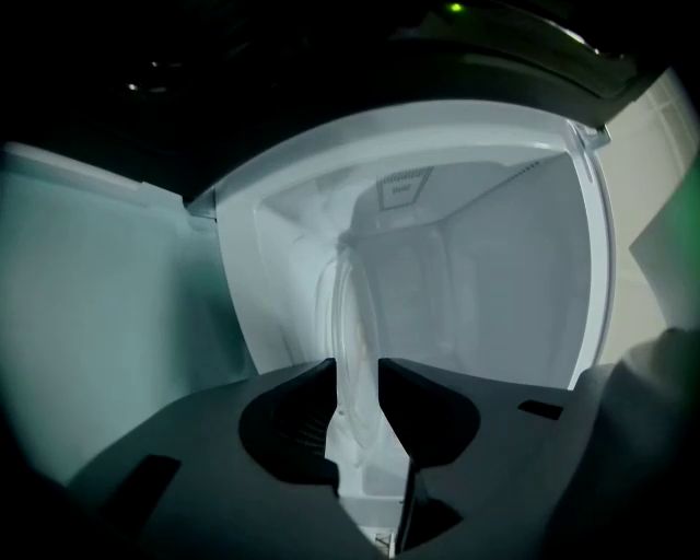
(1) I want to know how far point (241,302) is from the camera. (Unit: cm) Round it.
Solution: about 8cm
(2) Which has the larger distance to the camera, point (440,200) or point (242,329)?
Solution: point (440,200)
(3) Distance of point (256,251) from camera < 20cm? True or false?
Solution: true
(4) How far away from the viewer does point (240,281) sit? (Unit: cm) Round it.
Solution: about 8cm
(5) How far from the camera would you say point (270,240) is? (Unit: cm) Round it.
Solution: about 8cm
(6) Checking: how far is point (405,166) from my camera right now? (Unit: cm) Round it.
Solution: about 7cm
